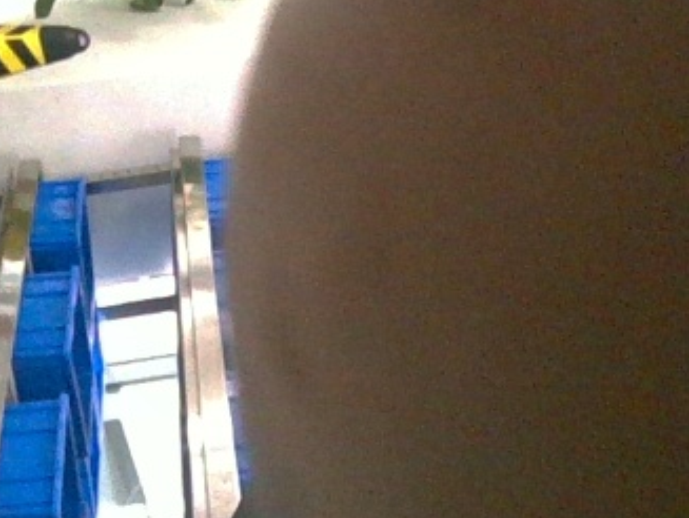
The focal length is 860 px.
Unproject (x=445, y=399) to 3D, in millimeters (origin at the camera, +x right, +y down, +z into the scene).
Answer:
(7, 9, 58)

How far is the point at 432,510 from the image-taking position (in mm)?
62

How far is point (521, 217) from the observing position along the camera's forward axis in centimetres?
5.3

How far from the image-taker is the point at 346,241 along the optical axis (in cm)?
6.1

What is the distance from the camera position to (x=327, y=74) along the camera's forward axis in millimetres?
62

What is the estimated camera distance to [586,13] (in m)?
0.050

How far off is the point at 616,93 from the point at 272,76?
0.028 metres

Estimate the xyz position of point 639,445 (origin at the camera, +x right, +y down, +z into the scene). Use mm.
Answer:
(18, 11, 53)

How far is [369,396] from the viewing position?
63 millimetres

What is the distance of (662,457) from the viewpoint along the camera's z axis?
53mm

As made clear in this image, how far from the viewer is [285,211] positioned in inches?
2.60

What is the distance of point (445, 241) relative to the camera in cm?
5.5

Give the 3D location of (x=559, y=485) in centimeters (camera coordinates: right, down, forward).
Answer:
(1.4, 1.5, 5.6)

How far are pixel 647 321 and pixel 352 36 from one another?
2.7cm

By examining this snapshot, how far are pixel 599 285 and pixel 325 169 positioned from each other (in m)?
0.021

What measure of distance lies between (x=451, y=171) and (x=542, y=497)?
0.022 metres
